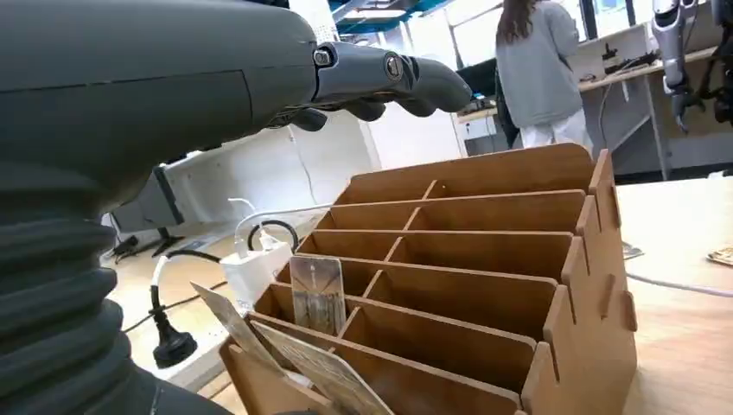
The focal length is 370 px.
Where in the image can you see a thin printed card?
[316,292]

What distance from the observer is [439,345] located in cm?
17.2

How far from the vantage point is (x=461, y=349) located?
0.163 metres

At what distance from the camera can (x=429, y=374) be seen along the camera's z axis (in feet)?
0.482

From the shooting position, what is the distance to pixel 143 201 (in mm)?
1146

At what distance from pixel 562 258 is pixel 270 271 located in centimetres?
29.2

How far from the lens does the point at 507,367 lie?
5.82 inches

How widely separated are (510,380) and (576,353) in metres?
0.030

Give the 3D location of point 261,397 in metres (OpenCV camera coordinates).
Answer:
(-0.075, 0.120, 0.243)

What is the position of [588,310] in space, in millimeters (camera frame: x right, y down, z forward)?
(93, 42, 161)

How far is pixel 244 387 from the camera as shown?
0.845ft

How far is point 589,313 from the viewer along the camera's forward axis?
0.162 m

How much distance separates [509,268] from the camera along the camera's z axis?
0.618 feet
